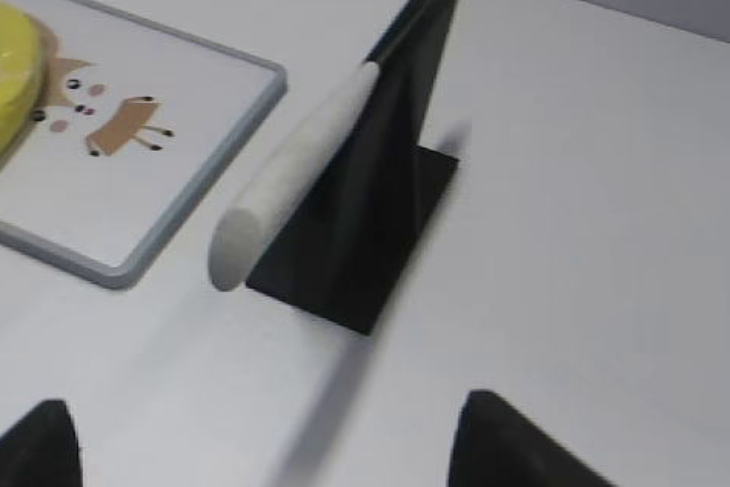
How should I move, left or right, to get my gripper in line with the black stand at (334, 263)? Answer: right
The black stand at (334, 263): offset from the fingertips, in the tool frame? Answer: right 39 mm, then down 75 mm, then forward 272 mm
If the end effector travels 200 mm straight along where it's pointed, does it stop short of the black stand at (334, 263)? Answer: yes
